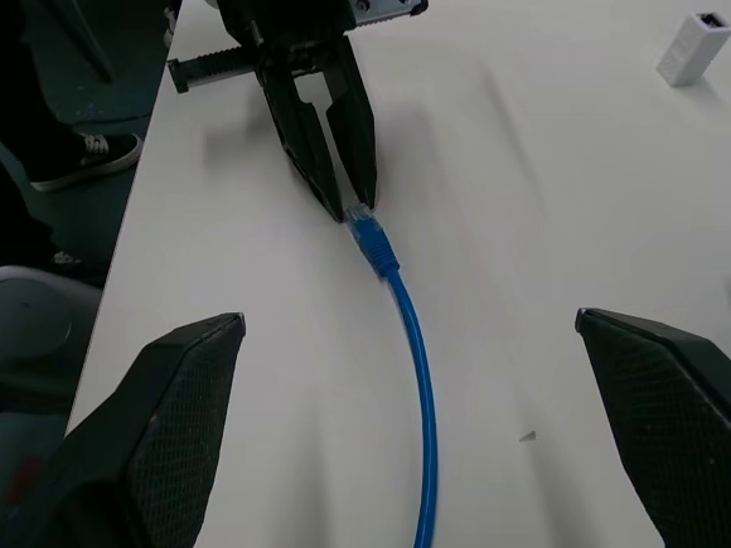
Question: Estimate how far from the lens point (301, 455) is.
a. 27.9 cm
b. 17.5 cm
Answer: b. 17.5 cm

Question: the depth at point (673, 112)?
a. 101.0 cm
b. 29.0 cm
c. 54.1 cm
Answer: b. 29.0 cm

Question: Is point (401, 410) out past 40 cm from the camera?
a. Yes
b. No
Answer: b. No

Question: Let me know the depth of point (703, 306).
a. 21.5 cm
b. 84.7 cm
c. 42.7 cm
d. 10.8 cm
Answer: a. 21.5 cm

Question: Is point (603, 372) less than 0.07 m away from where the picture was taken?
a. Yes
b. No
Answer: b. No

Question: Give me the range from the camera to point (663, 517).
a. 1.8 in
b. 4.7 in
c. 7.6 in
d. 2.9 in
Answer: d. 2.9 in

